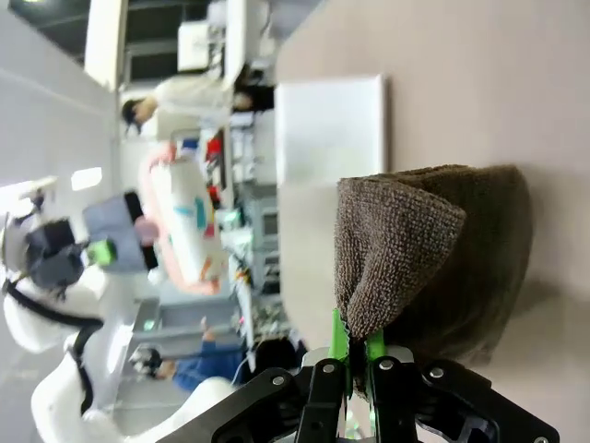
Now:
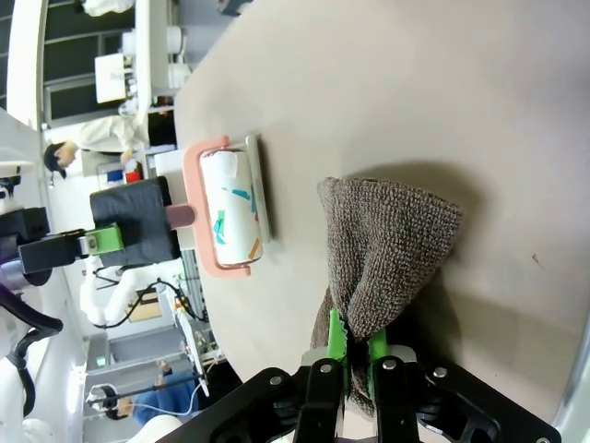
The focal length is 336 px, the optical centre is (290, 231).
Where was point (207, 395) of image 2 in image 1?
[253, 370]
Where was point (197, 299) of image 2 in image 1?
[261, 271]
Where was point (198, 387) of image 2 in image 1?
[245, 361]
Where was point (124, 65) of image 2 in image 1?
[209, 36]
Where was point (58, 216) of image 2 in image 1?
[127, 172]
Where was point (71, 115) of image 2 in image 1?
[151, 78]
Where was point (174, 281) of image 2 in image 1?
[240, 251]
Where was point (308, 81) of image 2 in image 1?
[452, 25]
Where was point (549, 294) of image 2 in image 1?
out of view
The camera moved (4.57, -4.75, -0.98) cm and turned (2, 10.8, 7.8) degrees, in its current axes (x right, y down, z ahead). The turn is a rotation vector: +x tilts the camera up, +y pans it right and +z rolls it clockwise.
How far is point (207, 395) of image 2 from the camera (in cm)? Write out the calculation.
In image 1: (253, 370)
Lens distortion: too large to triangulate
Depth ≈ 219.9 cm
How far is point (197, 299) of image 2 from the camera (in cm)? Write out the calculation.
In image 1: (261, 271)
Lens distortion: small
Corrected for the turn = (261, 271) rotated by (-2, -10.8, -7.8) degrees = (202, 293)
Shift in y = 293 − 299 = -6 px, too small to triangulate
Depth ≈ 206.0 cm
